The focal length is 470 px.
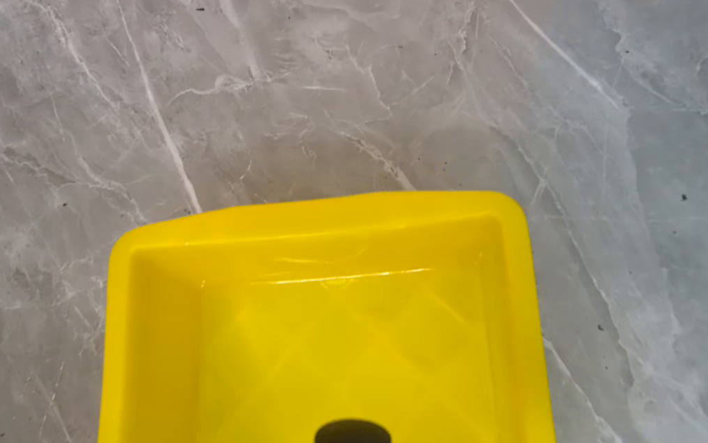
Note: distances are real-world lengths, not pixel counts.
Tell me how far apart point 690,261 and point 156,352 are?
0.273 meters

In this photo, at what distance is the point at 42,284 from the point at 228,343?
0.440 feet

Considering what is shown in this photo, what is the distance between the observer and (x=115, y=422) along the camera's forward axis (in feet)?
0.607

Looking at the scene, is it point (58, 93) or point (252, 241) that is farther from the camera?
point (58, 93)

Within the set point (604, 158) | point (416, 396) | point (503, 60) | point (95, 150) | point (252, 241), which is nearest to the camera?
point (252, 241)

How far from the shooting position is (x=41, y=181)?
1.053 ft

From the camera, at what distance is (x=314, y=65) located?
1.043 ft

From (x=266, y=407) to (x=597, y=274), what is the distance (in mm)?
189

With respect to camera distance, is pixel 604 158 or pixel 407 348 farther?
pixel 604 158

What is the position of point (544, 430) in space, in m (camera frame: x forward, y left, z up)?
(0.163, -0.068, -0.070)

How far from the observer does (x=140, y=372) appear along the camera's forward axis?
0.201 metres

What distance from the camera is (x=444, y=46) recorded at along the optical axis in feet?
1.009

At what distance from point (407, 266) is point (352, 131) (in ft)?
0.302

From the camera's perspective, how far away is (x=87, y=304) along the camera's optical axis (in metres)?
0.286

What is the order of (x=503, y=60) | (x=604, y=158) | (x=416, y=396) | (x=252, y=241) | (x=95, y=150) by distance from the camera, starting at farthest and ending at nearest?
(x=95, y=150) → (x=503, y=60) → (x=604, y=158) → (x=416, y=396) → (x=252, y=241)

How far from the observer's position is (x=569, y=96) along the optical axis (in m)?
0.283

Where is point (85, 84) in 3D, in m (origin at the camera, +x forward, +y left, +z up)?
(0.342, 0.191, 0.090)

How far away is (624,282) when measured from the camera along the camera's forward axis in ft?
0.801

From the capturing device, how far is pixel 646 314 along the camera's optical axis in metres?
0.237

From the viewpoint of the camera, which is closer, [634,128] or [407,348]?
[407,348]

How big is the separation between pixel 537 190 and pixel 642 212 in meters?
0.056

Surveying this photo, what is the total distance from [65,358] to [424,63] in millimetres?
279

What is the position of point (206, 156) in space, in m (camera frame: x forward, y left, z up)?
(0.308, 0.095, 0.039)
